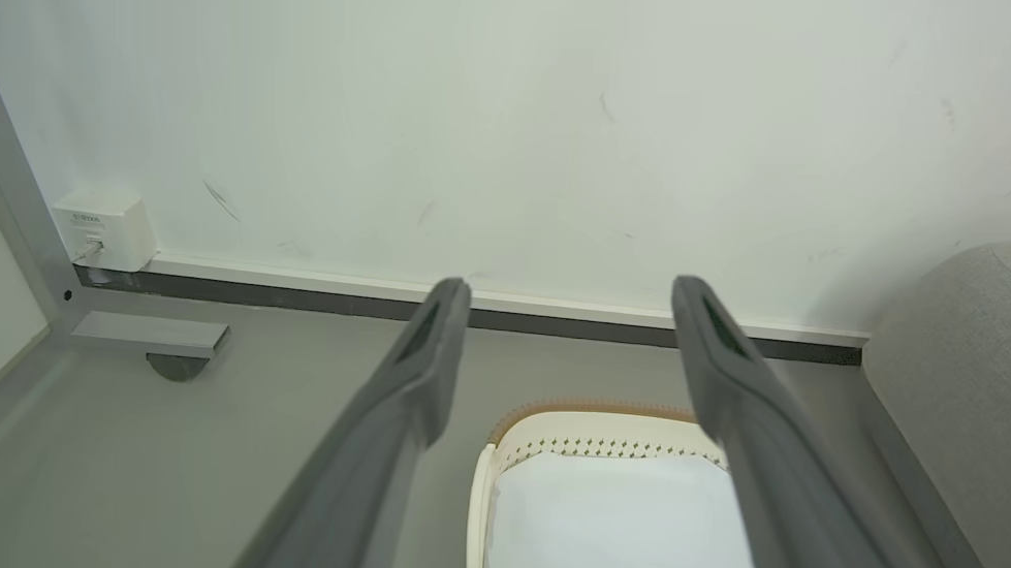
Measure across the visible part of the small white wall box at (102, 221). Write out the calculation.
True size: about 10.9 cm
Opposite edges: (91, 189), (119, 271)
Size in pixels = sqrt((119 - 91)^2 + (271 - 189)^2) = 87 px
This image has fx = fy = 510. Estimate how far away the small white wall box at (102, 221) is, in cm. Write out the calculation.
Distance from the camera = focal length * true size / size in pixels = 510 * 10.9 / 87 = 63.9 cm
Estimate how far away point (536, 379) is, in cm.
72.0
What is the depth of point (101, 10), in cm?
51.6
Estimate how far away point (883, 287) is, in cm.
76.9
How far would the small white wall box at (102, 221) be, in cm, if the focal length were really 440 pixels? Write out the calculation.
Distance from the camera = focal length * true size / size in pixels = 440 * 10.9 / 87 = 55.1 cm
